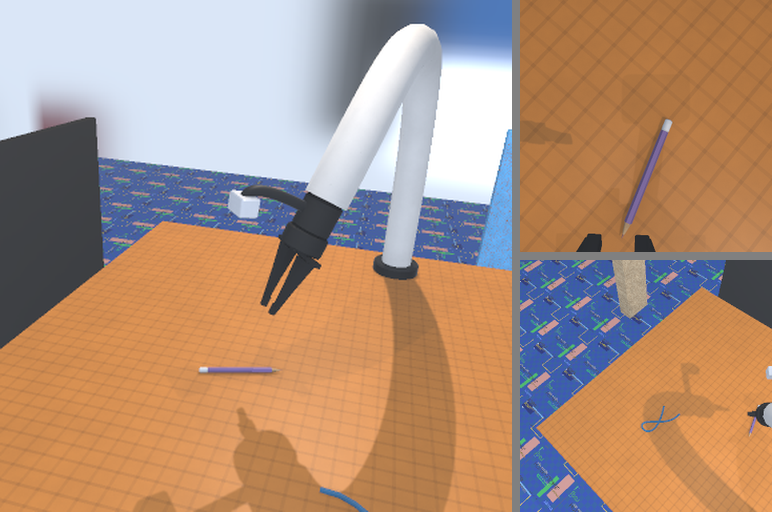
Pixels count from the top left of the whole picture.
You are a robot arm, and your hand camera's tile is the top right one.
Left of the end effector or right of it, where's the pencil at [646, 175]? Reply in plain English. Answer: Right, judging by the image.
Report the distance the pencil at [646, 175] lies ahead of the fingertips along the gripper's heading. Reply in plain English. Answer: Approximately 4.0in.
